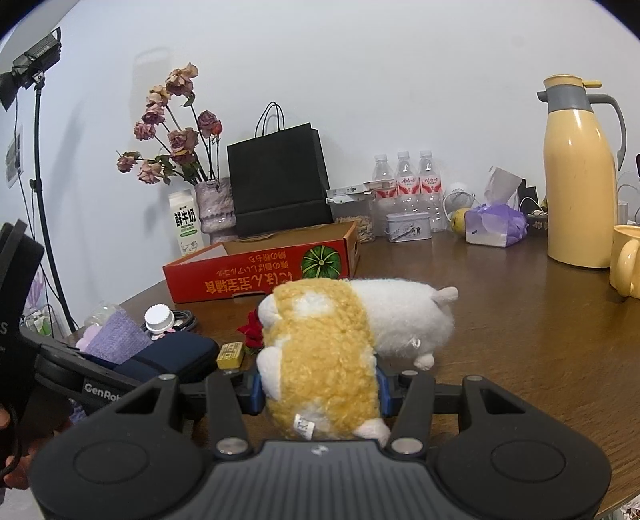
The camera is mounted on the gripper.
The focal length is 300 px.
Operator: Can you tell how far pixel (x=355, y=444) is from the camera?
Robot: Close to 5.7 cm.
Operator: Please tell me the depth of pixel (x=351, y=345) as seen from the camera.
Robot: About 11.7 cm.
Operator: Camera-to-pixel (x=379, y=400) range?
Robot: The depth is 10.6 cm.
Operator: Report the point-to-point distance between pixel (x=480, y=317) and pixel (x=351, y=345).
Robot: I get 21.8 cm.
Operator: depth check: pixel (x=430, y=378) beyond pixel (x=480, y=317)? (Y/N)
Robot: N.
